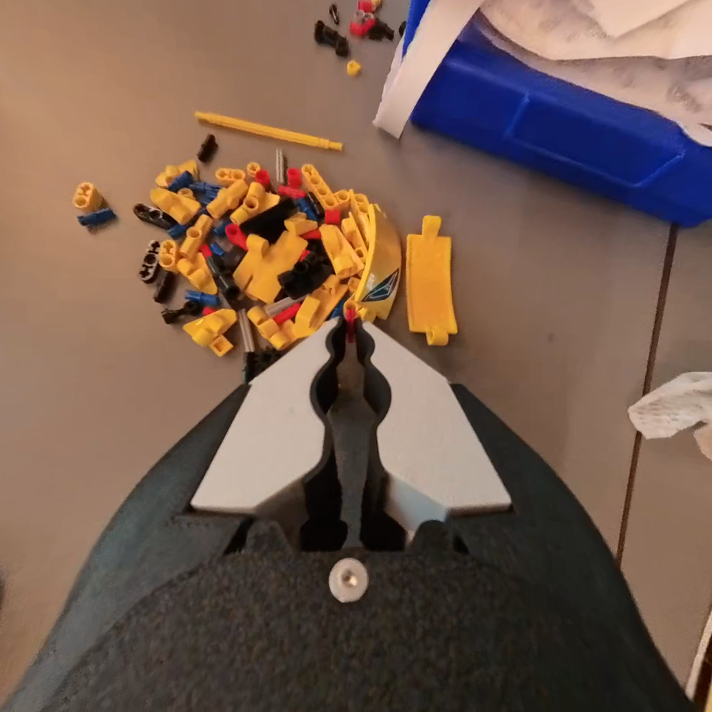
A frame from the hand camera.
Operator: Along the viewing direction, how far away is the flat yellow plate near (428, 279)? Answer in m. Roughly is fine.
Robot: 0.17 m
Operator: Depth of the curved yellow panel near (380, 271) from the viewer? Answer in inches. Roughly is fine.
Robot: 6 in
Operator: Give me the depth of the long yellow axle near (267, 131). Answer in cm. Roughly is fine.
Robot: 19 cm
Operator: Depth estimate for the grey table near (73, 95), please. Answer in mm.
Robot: 188 mm
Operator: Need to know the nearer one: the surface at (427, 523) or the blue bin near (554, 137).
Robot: the surface at (427, 523)
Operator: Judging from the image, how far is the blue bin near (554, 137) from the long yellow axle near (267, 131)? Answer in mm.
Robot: 156 mm
